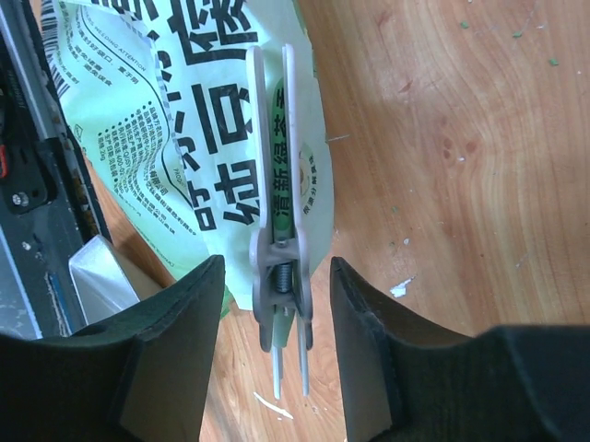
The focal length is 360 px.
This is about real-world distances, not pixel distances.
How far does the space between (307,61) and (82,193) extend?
280 mm

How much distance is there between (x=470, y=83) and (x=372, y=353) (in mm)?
150

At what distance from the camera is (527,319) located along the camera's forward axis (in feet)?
0.59

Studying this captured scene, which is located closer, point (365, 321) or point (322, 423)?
point (365, 321)

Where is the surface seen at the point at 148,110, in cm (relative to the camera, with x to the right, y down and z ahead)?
(-6.9, -5.2, 17.1)

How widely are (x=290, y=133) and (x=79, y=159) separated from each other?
28.7 centimetres

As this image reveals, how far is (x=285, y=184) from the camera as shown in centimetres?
13.6

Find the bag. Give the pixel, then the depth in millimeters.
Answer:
(147, 120), 172 millimeters

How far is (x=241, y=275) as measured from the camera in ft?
0.51

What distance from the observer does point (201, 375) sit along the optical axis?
110 millimetres

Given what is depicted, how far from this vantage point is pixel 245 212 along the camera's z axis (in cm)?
14.8

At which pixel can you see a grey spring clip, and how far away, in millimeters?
[261, 276], 131 millimeters

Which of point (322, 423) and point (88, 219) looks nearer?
point (322, 423)

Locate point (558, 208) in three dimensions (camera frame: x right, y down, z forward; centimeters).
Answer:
(12.3, -0.5, 16.4)

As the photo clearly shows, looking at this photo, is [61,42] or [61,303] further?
[61,303]

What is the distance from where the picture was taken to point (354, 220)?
0.21 metres

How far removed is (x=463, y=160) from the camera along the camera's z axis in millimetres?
177

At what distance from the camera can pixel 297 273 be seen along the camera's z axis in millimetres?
139

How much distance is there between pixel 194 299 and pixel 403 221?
131mm
